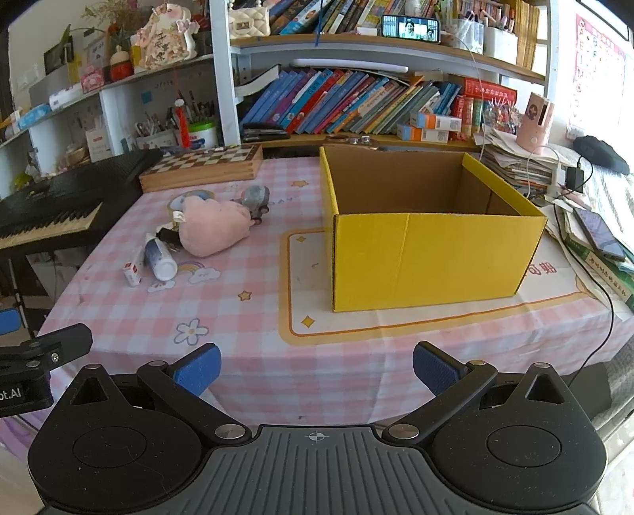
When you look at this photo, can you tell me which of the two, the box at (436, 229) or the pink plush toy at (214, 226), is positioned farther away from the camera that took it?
the pink plush toy
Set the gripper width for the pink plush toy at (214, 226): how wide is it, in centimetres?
around 7 centimetres
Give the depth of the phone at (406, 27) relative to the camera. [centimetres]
around 53 centimetres
